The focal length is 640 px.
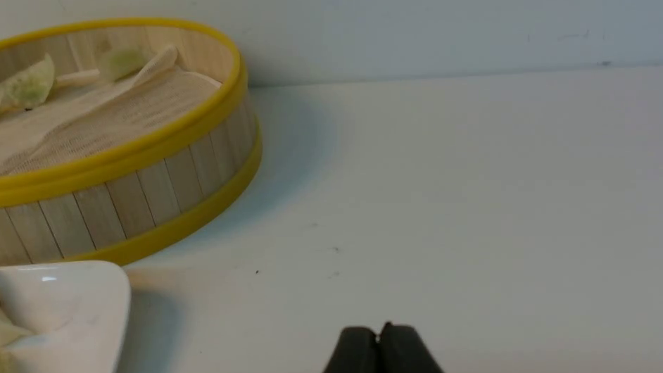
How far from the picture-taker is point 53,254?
0.375 metres

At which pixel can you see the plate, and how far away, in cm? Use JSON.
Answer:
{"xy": [98, 324], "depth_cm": 33.9}

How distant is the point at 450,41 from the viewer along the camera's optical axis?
1.771ft

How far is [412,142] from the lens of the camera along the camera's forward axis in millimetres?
466

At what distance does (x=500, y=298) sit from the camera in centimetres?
32.5

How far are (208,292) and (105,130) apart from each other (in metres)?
0.161

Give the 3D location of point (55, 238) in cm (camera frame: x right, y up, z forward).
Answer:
(-15.6, -2.9, 36.9)

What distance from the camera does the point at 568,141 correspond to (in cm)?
43.7

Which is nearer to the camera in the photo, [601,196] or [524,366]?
[524,366]

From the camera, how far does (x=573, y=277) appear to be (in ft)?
1.082

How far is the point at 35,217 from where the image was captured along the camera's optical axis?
1.178ft

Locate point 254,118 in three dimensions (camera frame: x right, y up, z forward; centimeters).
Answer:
(-5.5, 4.8, 46.0)

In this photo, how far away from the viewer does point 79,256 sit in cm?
37.9

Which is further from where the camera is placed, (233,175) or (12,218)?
(233,175)

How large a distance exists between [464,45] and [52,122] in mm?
329

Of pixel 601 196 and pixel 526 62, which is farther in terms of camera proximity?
pixel 526 62

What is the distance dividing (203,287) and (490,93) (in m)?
0.279

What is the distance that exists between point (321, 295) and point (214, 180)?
11.3cm
